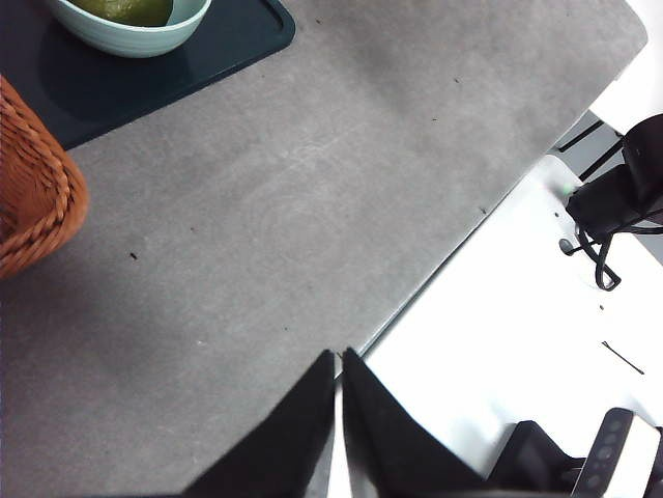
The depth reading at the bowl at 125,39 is 12.8 inches.
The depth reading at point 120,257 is 12.0 inches.
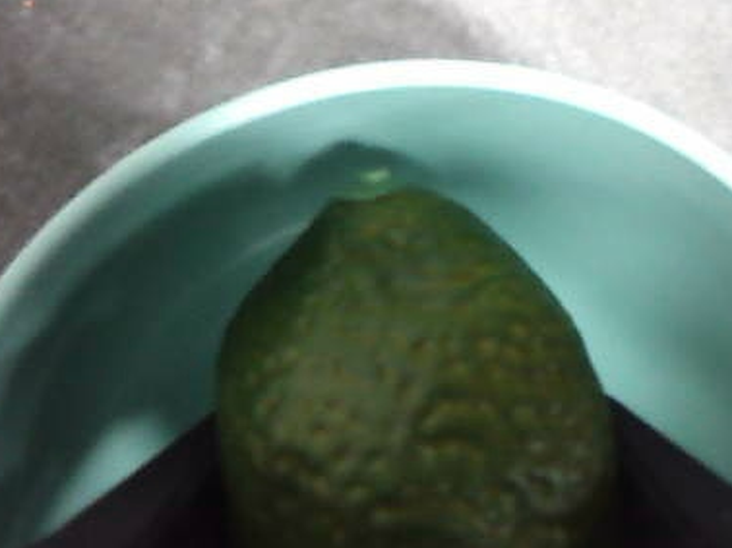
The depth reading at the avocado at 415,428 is 3.5 inches.
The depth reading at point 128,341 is 5.3 inches.
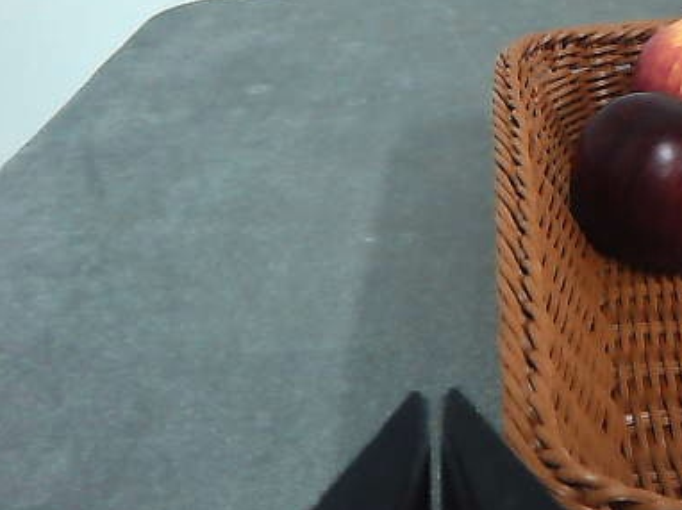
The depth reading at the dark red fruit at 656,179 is 10.8 inches.
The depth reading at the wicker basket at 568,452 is 7.2 inches.
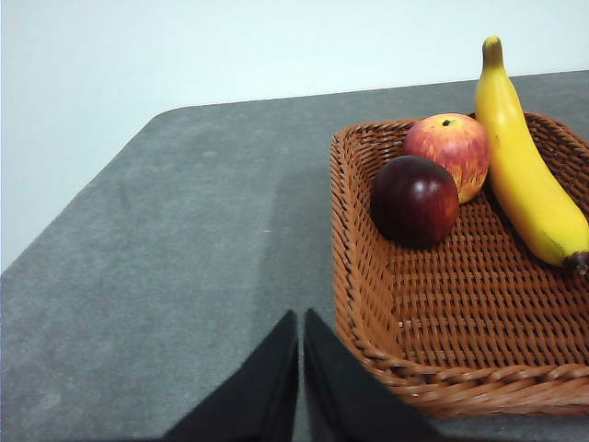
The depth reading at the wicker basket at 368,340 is 7.3 inches.
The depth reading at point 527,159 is 12.6 inches.
